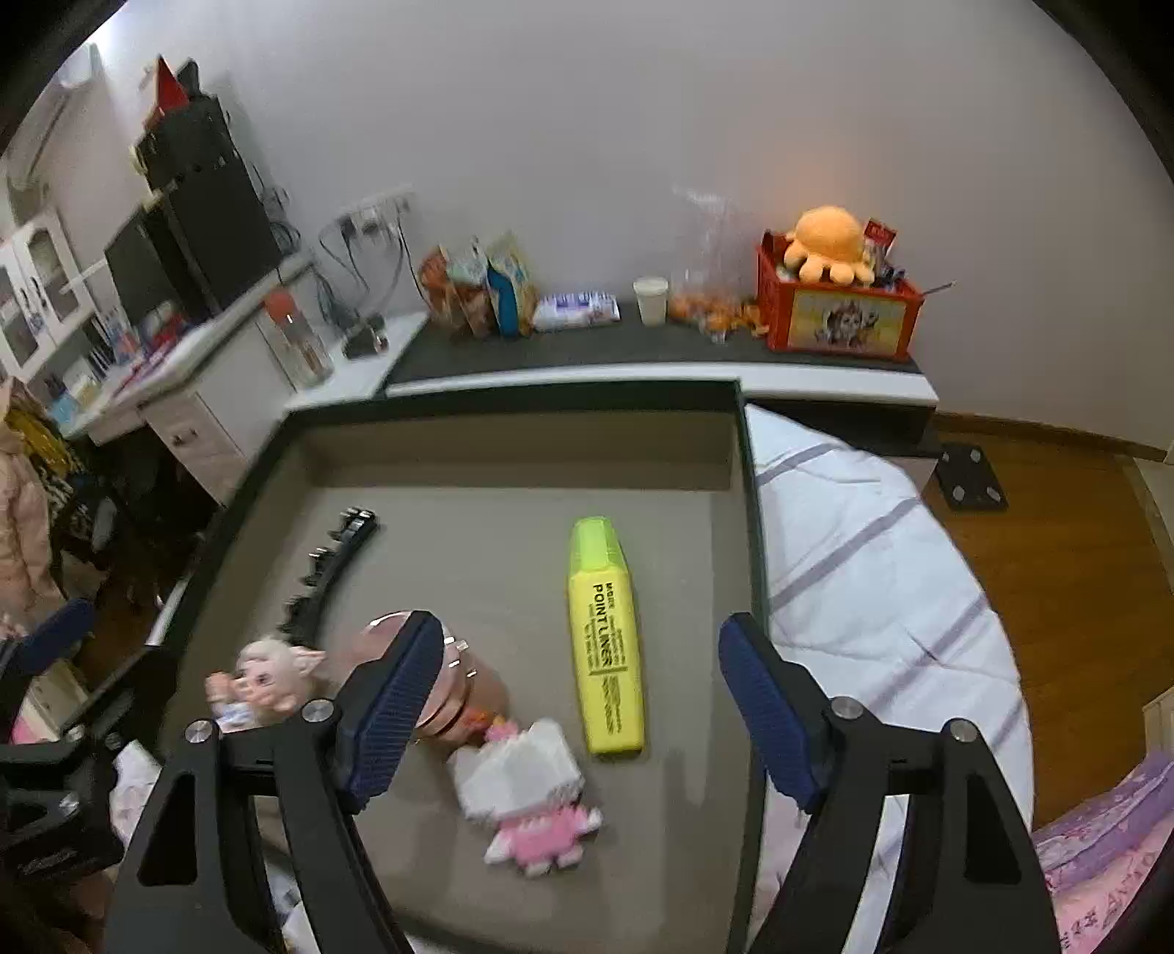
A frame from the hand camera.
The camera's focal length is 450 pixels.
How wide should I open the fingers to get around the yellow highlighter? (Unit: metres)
0.025 meters
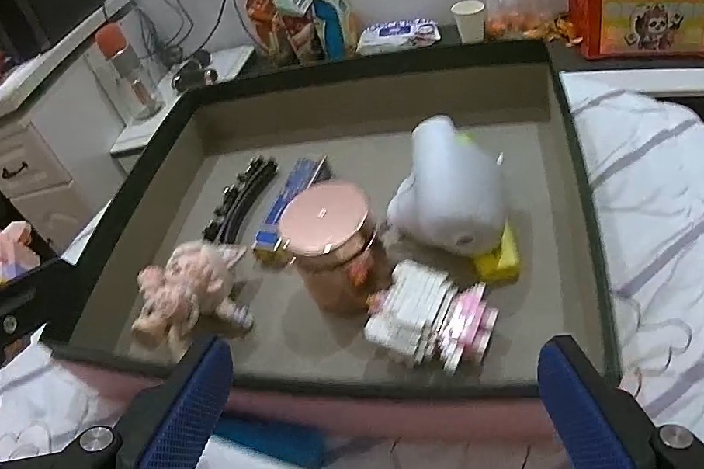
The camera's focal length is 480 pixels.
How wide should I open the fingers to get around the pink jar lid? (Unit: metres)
0.044 meters
